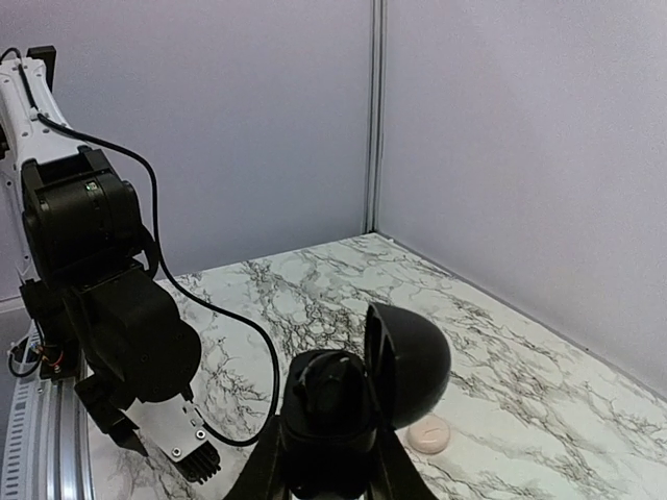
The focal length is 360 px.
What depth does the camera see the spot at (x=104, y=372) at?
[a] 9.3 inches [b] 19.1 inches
a
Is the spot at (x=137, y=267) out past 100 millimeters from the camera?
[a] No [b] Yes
b
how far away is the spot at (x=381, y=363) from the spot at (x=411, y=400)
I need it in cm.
1.2 centimeters.
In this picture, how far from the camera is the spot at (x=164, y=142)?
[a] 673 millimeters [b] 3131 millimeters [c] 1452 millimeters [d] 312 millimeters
a
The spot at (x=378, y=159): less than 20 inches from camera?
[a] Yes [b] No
b
